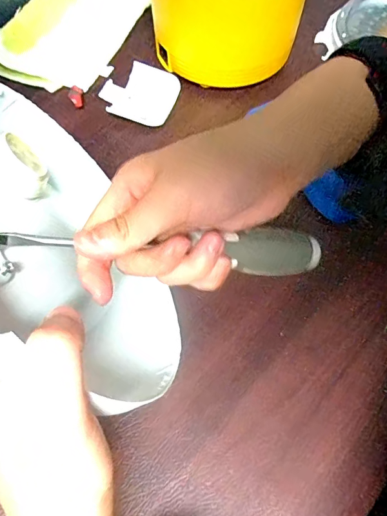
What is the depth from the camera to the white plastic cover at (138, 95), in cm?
43.0
